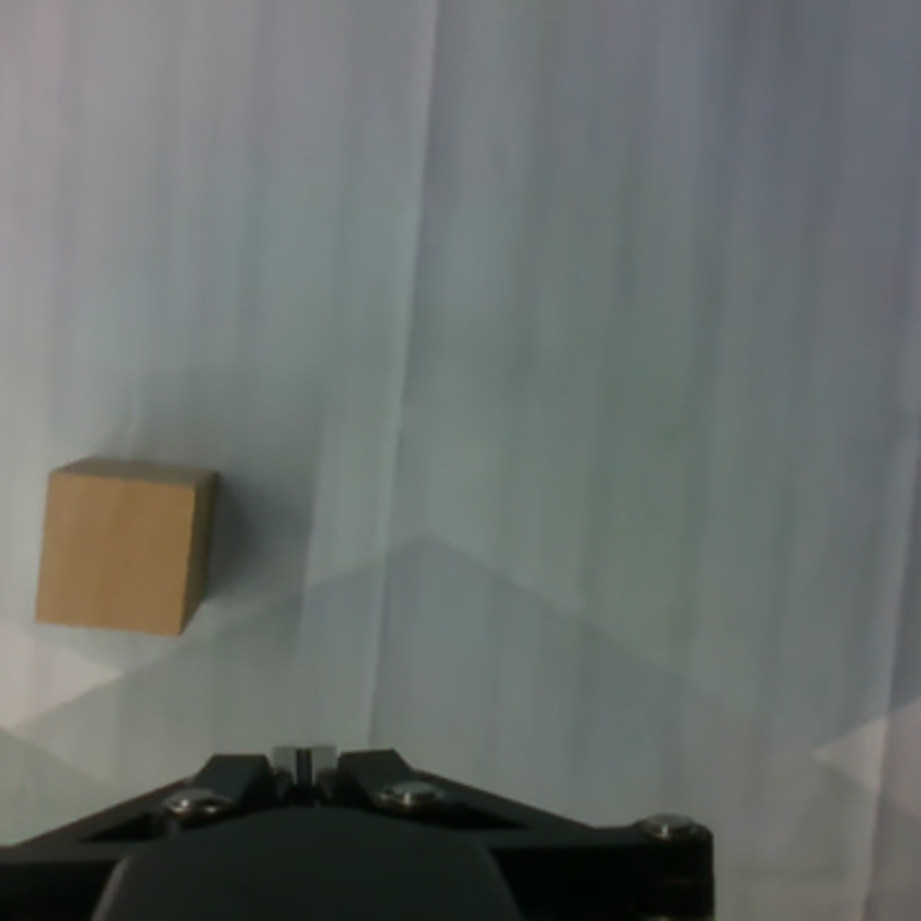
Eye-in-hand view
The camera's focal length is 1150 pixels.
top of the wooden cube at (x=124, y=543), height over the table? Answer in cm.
around 5.6 centimeters

